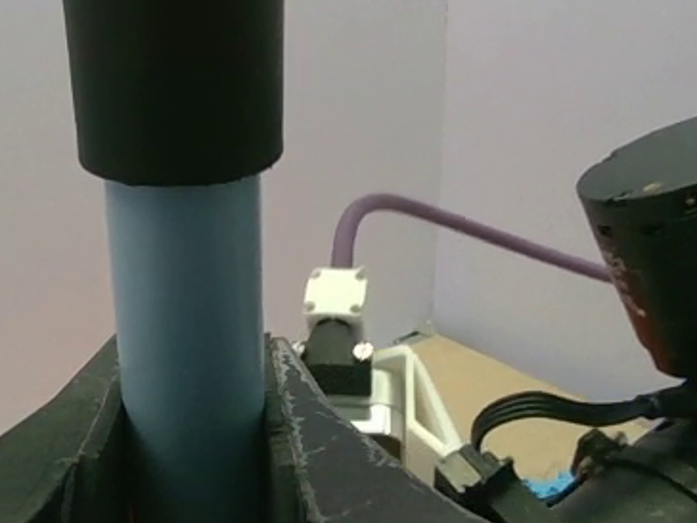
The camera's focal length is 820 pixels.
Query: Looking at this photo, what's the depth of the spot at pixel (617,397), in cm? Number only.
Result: 83.6
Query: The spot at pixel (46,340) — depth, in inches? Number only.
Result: 25.4
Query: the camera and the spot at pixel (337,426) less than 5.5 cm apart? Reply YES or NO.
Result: NO
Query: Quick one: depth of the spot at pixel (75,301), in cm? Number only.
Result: 65.4
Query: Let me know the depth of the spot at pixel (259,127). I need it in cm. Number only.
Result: 9.6
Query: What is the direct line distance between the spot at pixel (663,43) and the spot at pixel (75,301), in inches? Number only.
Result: 21.0
